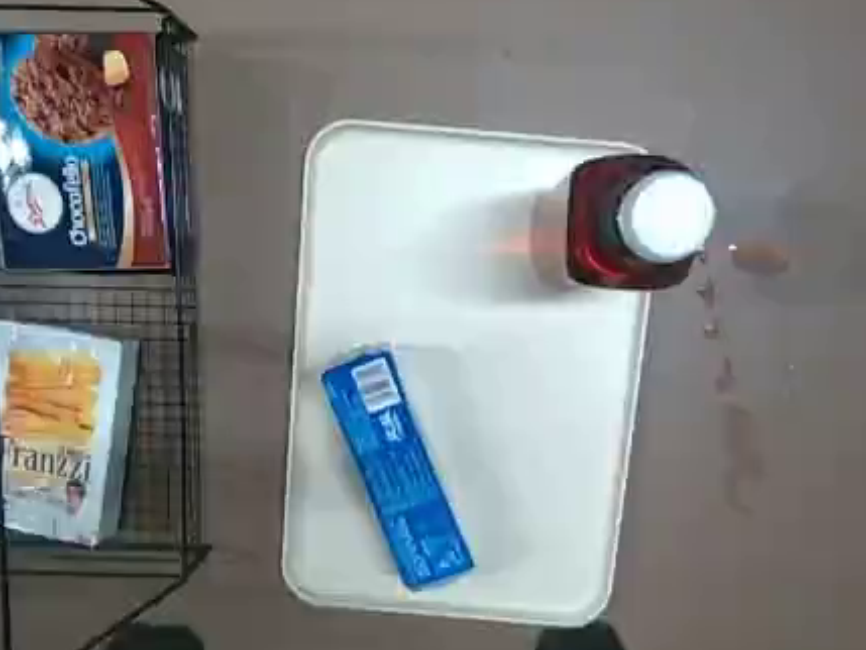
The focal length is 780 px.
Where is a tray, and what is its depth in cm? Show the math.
Pixel: (455, 249)
Edge pixels: (445, 614), (485, 133)
Size in the image = sqrt((485 - 445)^2 + (614 - 133)^2) = 483 px
True size: about 38.1 cm
Depth = focal length * true size / size in the image = 780 * 38.1 / 483 = 61.5 cm
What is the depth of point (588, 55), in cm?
57.0
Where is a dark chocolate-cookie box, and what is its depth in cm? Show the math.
Pixel: (73, 150)
Edge pixels: (63, 32), (80, 270)
Size in the image = sqrt((80 - 63)^2 + (270 - 32)^2) = 239 px
True size: about 15.6 cm
Depth = focal length * true size / size in the image = 780 * 15.6 / 239 = 50.9 cm
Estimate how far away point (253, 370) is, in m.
0.614
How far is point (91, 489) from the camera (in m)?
0.578
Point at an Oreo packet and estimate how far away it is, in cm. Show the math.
Pixel: (396, 469)
Edge pixels: (351, 357), (441, 584)
Size in the image = sqrt((441 - 351)^2 + (584 - 357)^2) = 244 px
True size: about 17.9 cm
Depth = focal length * true size / size in the image = 780 * 17.9 / 244 = 57.2 cm
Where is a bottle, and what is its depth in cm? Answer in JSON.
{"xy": [634, 225], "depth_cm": 34.9}
